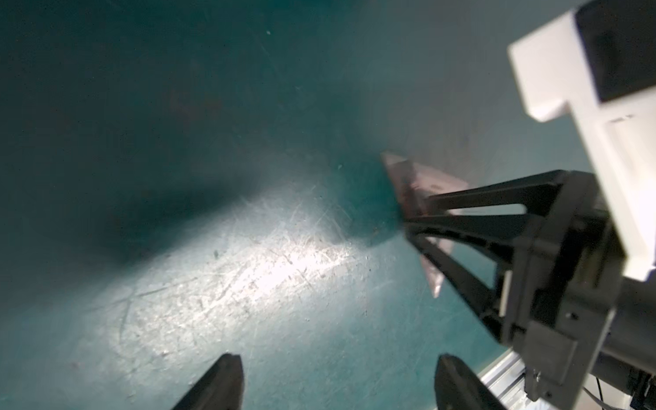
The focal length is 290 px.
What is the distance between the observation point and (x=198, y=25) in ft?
0.409

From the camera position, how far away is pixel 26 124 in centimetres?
10.7

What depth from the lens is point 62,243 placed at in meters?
0.117

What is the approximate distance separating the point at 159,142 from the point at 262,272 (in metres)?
0.074

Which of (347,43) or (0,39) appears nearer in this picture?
(0,39)

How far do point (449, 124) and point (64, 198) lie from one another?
0.682 ft

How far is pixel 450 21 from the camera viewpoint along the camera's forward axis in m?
0.186

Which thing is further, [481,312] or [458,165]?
[458,165]

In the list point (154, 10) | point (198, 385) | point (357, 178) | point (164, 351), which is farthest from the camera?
point (357, 178)

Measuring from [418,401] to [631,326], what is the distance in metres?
0.175

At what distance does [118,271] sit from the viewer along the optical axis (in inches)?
4.99

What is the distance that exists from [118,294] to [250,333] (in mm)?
63

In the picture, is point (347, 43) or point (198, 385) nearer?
point (198, 385)

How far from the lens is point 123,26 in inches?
4.49

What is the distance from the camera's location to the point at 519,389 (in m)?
0.322

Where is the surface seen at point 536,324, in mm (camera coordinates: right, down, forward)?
(92, 49, 124)

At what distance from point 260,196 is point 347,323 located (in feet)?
0.318

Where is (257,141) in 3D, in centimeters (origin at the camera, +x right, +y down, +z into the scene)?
(-3.3, -2.8, 14.3)

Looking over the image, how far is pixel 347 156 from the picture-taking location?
0.551 feet

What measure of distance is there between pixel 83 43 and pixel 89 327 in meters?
0.103

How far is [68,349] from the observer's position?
0.124 metres

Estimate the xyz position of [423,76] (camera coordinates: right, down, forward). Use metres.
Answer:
(0.061, -0.075, 0.183)

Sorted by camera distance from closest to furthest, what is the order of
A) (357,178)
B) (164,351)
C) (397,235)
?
(164,351), (357,178), (397,235)
